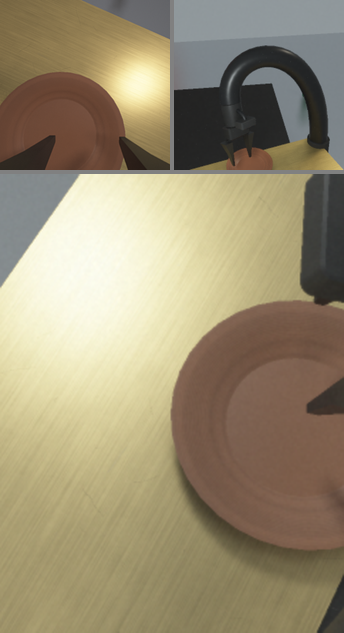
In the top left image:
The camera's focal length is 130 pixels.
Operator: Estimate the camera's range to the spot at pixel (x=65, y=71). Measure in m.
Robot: 0.206 m
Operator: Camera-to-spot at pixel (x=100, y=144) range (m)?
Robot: 0.176 m
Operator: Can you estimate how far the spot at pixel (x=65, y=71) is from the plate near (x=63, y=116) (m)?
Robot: 0.069 m
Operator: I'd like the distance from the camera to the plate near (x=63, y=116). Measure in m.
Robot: 0.185 m
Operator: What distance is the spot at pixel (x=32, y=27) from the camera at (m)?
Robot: 0.220 m
